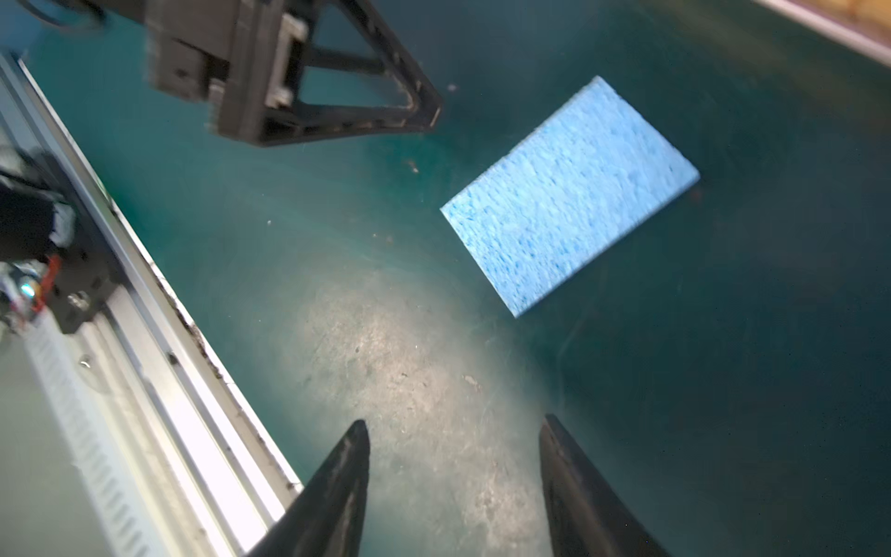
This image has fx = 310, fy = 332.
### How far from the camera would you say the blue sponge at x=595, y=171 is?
~19.3 centimetres.

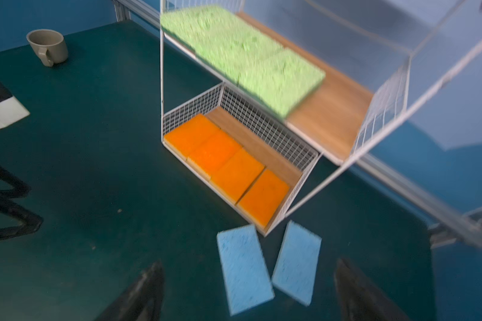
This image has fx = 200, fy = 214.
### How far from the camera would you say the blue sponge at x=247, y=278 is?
~35.0 centimetres.

